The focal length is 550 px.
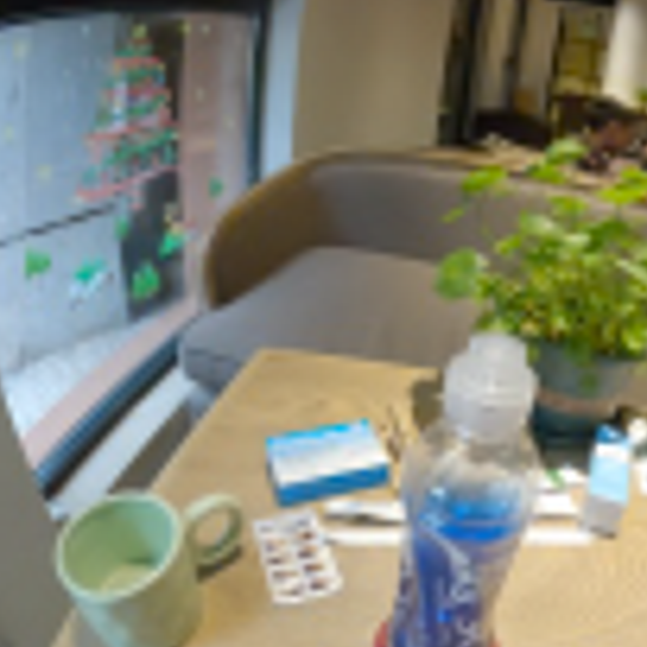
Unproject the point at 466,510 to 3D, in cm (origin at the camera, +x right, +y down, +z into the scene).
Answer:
(5.5, 7.3, 20.3)

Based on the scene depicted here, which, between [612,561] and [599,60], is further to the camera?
[599,60]

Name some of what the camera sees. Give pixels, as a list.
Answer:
- pale green mug (136, 567)

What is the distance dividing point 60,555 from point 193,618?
113 millimetres

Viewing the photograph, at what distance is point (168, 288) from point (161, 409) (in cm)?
36.3

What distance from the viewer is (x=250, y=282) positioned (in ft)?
4.72

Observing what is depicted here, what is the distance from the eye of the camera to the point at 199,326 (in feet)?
4.20

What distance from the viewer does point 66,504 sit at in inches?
42.50

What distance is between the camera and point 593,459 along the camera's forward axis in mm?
479

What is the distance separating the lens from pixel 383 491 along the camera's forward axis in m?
0.49

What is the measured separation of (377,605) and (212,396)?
95.2 centimetres

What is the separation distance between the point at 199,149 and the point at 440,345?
96.8cm

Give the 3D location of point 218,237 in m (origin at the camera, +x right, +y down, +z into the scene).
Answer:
(-0.267, -0.221, 1.365)

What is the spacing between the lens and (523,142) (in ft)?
13.05

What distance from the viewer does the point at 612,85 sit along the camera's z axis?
410.0 cm

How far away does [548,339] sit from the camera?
49.4 cm

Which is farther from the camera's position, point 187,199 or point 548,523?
point 187,199

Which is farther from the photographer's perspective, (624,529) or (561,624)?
(624,529)
